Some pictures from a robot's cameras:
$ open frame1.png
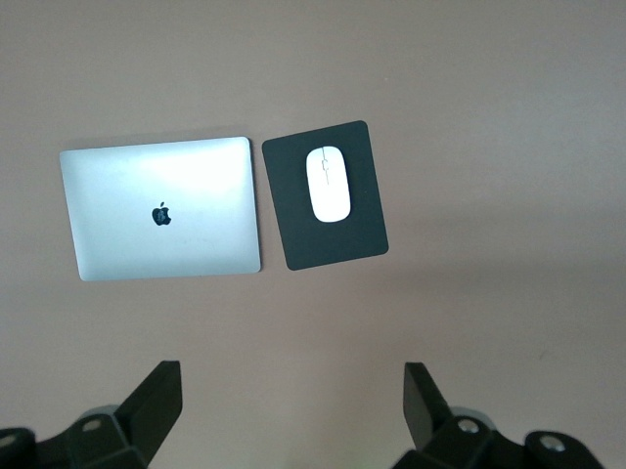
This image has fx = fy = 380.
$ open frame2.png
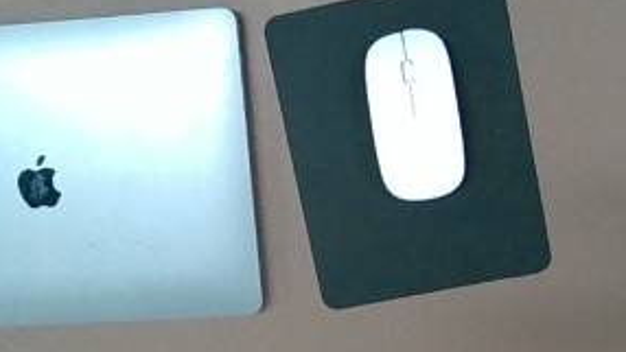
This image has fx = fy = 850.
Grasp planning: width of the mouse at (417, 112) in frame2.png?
My estimate is 5.9cm.
